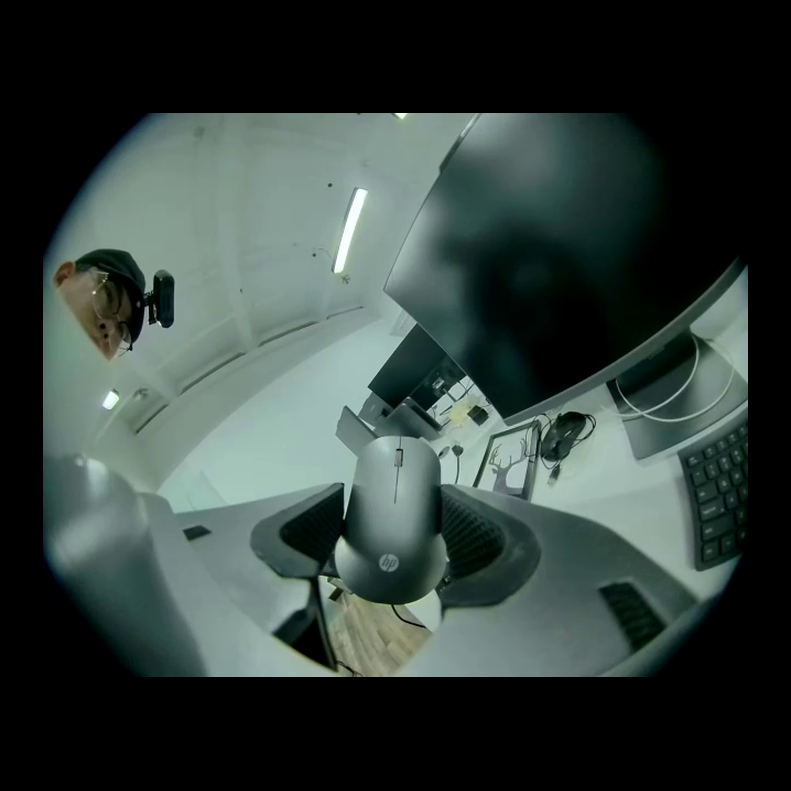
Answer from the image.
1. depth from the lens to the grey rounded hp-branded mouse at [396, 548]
6.7 cm
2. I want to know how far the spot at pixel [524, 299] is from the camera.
14.2 cm
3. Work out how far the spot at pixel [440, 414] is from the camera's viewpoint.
103.8 cm
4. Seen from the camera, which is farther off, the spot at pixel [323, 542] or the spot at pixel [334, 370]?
the spot at pixel [334, 370]
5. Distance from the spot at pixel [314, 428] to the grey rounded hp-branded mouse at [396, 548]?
218.9 cm
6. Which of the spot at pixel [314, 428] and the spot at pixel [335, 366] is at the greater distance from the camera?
the spot at pixel [335, 366]
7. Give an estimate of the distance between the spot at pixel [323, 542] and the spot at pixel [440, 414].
102.9 cm
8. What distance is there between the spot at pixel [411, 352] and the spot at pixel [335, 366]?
203.3 cm
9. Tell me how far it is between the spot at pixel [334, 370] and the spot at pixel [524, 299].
265.9 cm
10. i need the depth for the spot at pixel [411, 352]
85.5 cm
